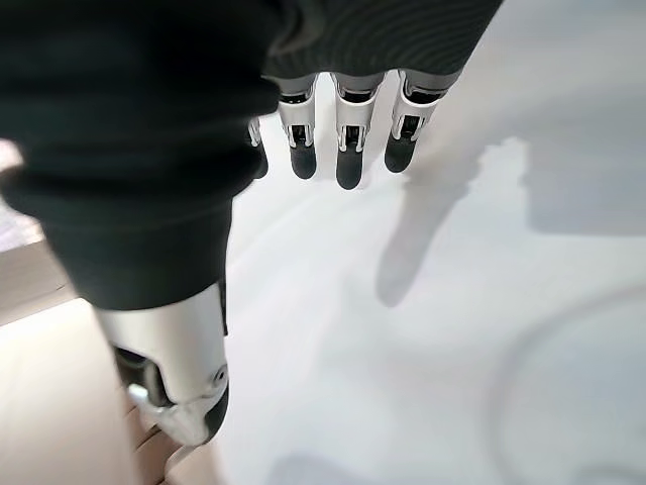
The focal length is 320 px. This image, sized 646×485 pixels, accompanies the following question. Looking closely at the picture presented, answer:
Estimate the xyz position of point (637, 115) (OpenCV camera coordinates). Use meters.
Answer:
(0.139, -0.060, 0.132)

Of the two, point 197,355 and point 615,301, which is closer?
point 197,355

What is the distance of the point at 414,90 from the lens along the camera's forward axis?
121 millimetres

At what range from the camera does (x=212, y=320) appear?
0.238 feet

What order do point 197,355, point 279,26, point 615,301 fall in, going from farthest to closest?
1. point 615,301
2. point 197,355
3. point 279,26

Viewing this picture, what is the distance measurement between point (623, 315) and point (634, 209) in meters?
0.043

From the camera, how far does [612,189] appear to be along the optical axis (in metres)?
0.132

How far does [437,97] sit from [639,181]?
3.56 inches

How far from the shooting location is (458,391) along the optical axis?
0.476ft

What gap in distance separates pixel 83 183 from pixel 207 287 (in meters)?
0.029

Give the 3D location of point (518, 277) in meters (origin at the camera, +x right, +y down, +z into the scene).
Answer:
(0.093, 0.009, 0.142)

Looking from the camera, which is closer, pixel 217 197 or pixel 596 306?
pixel 217 197

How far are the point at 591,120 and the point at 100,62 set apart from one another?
18.4 cm

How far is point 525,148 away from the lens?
0.149 m

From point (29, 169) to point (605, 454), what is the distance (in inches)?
7.53

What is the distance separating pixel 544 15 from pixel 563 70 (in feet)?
0.107

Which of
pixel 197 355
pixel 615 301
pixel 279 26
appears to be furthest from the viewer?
pixel 615 301

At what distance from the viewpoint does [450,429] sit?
0.144 m

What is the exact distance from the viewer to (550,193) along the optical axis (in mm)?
142

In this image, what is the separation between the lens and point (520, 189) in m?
0.147

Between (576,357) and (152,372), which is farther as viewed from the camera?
(576,357)

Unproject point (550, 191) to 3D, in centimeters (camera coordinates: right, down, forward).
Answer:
(10.8, -2.9, 14.2)

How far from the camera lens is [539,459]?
12.8 centimetres
